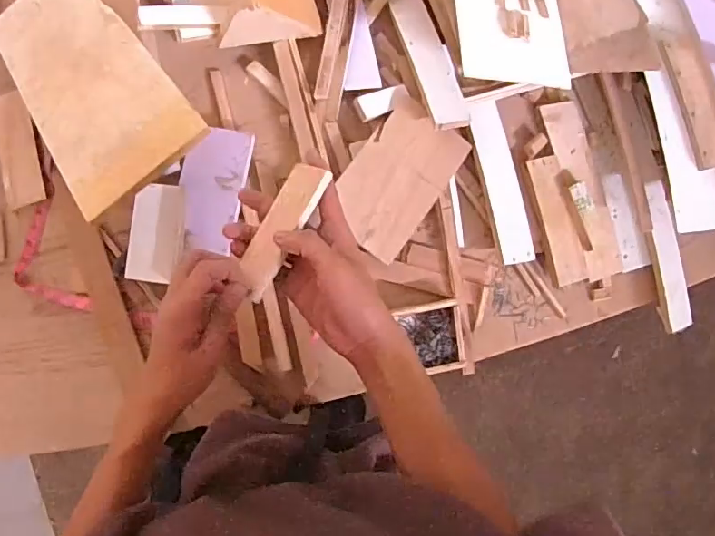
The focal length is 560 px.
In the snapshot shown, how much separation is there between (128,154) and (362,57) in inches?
14.78

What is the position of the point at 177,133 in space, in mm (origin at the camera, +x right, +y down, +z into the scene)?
(-194, -148, 577)

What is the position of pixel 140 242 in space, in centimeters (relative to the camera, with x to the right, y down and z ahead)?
(-27.9, -3.3, 68.3)

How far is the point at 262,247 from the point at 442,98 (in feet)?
1.345

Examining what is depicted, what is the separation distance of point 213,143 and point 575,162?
549 millimetres

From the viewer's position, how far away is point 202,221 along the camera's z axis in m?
0.705

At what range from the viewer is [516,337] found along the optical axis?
0.809 m

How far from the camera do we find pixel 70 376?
68.7cm

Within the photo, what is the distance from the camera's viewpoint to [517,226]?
0.780 m

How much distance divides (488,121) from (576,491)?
1.550 metres

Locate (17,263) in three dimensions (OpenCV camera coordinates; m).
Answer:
(-0.479, -0.004, 0.688)

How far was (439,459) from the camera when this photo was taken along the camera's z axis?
46.9 centimetres

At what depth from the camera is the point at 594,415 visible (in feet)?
5.660

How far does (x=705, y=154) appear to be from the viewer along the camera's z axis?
0.749 m

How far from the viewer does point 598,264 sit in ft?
2.673

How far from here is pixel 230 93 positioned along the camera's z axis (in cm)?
76.4
